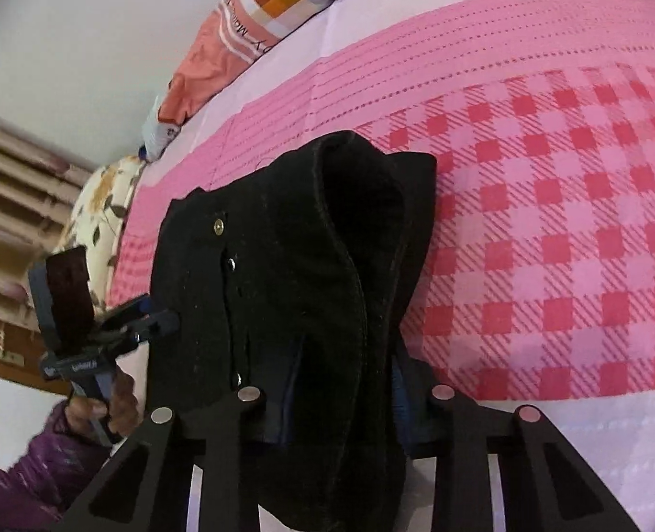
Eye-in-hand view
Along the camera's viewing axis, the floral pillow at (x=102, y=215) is 0.627 m out.
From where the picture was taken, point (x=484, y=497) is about 0.040 m away.
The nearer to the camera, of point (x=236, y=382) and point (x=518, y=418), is point (x=518, y=418).
